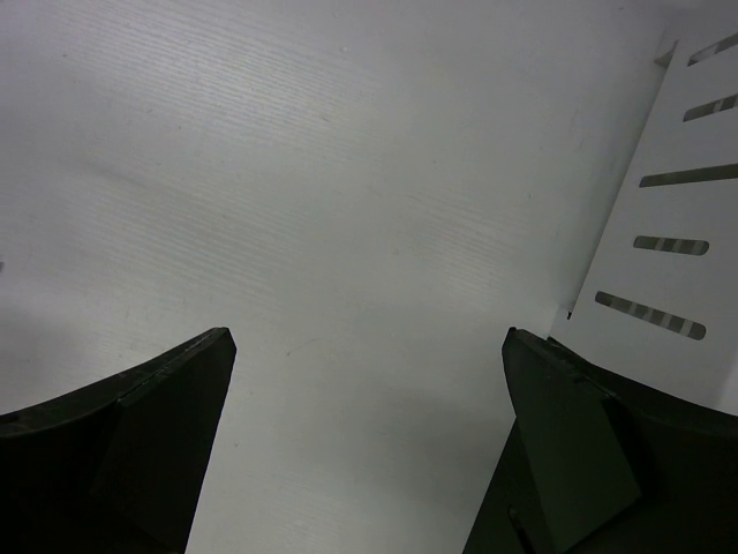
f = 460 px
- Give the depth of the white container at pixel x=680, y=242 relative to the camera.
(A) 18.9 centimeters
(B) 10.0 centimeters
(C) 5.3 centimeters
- (A)
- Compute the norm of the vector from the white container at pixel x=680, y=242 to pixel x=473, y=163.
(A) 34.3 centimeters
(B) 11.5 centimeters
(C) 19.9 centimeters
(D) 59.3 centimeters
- (B)
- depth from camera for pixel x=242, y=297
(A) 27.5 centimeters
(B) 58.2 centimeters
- (A)
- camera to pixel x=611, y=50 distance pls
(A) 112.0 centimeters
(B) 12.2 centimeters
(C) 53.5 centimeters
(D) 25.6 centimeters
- (D)
